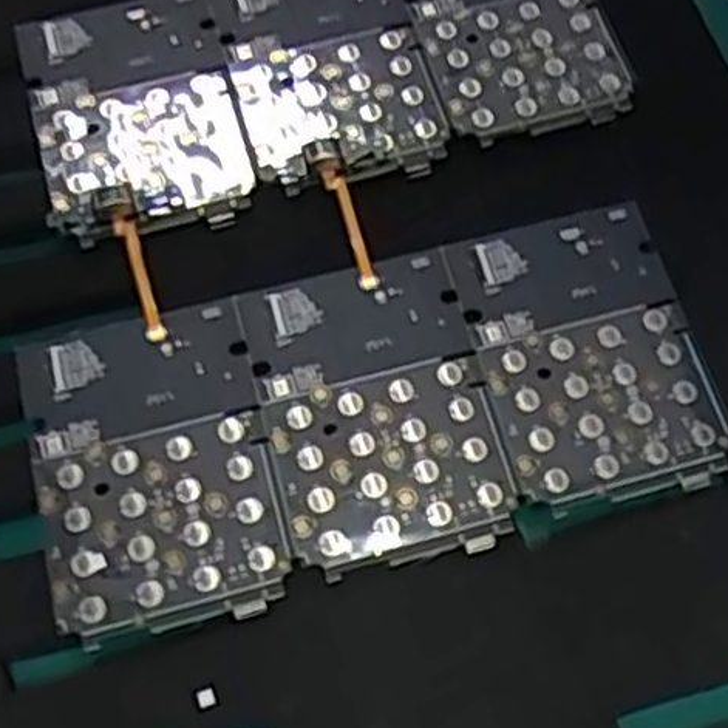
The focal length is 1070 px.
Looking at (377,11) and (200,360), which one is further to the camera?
(377,11)

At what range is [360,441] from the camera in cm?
26.4

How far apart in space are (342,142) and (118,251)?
6.7 cm

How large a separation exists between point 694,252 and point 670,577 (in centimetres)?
10.0

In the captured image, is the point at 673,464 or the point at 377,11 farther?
the point at 377,11

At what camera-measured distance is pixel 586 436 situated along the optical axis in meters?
0.26

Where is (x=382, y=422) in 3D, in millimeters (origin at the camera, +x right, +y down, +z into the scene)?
(5, 15, 265)

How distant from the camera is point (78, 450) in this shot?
266mm

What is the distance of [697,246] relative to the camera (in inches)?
11.87

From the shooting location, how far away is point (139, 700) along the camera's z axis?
0.795 feet

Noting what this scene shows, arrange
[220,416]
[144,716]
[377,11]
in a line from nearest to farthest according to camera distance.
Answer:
1. [144,716]
2. [220,416]
3. [377,11]

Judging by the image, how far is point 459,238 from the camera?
0.939 ft

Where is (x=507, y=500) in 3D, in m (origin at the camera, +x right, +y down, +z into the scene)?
(0.035, 0.033, 0.255)

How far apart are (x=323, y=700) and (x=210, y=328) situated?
98 mm

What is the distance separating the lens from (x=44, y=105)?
1.029 feet

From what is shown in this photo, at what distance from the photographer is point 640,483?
25.5cm

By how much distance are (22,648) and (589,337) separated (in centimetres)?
15.6

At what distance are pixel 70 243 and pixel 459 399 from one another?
11.3cm

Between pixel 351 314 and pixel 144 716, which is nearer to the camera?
pixel 144 716

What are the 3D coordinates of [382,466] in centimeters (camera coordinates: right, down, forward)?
(0.5, 2.5, 26.1)

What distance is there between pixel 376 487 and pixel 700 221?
126mm

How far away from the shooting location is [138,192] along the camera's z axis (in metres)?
0.30

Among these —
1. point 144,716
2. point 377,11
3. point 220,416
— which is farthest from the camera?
point 377,11
